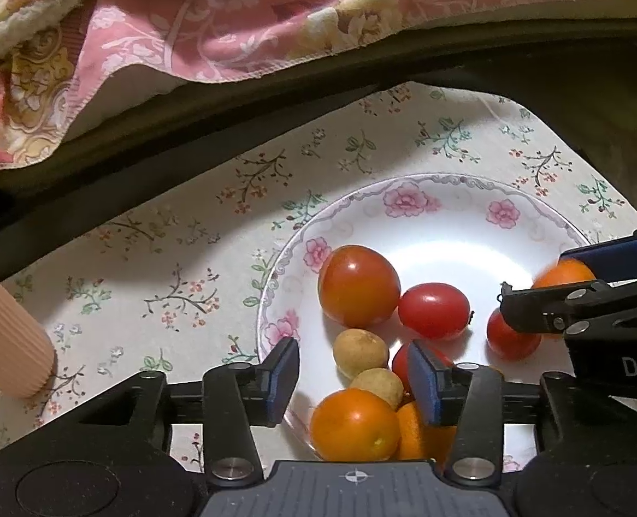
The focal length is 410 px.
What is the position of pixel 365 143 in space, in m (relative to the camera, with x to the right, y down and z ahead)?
(0.035, -0.088, 0.304)

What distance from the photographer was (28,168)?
0.847 feet

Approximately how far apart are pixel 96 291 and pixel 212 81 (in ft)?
0.559

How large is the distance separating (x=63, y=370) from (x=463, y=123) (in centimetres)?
35.3

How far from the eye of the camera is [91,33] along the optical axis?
0.648 ft

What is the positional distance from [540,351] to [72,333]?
11.69 inches

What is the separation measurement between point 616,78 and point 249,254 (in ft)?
1.567

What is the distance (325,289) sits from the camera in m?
0.194

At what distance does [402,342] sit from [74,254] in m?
0.258

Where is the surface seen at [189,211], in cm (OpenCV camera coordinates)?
(-9.7, -3.5, 29.7)

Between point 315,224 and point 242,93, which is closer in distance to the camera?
point 315,224

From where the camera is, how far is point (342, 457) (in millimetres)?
137

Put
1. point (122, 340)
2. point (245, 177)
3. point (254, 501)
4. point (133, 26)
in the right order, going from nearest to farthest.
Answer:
1. point (254, 501)
2. point (133, 26)
3. point (122, 340)
4. point (245, 177)

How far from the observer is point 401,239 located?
0.787 ft

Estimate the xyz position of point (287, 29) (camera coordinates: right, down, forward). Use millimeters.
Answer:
(-22, -144, 230)

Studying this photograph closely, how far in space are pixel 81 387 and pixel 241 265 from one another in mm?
137

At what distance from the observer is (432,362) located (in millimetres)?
125

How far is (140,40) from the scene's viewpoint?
20.4 cm

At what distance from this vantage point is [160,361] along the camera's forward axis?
0.230 meters

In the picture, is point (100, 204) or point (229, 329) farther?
point (100, 204)

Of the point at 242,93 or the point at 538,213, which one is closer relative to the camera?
the point at 538,213

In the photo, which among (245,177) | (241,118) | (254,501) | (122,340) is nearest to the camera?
(254,501)

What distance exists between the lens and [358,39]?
24.1 cm
